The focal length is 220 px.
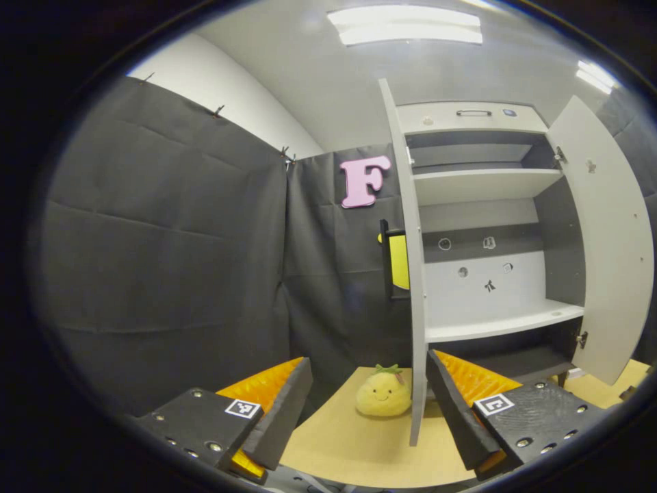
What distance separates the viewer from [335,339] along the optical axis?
1.01 meters

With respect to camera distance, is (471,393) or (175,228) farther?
(175,228)

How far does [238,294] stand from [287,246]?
38.4cm

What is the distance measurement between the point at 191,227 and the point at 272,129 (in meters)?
1.44

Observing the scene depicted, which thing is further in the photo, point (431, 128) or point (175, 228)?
point (175, 228)

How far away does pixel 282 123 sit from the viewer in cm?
184.0

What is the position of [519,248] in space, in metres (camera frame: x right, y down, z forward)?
(0.637, 0.002, 0.535)

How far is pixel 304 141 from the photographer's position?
221.0 centimetres

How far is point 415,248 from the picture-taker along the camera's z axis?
26.8cm

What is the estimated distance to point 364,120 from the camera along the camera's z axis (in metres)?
2.12

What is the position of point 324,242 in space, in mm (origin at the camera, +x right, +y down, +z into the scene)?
(-23, -21, 1078)

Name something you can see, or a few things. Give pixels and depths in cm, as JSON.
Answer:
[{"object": "cabinet", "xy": [489, 225], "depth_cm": 57.9}, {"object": "plush toy", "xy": [383, 395], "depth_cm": 50.0}]

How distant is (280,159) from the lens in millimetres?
1253

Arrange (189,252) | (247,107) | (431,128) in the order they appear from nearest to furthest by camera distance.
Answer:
1. (431,128)
2. (189,252)
3. (247,107)

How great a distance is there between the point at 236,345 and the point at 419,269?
2.915 ft

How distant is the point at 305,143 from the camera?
221.3 centimetres

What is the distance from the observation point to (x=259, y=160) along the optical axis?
3.610 feet

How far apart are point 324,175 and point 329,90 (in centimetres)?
142.2
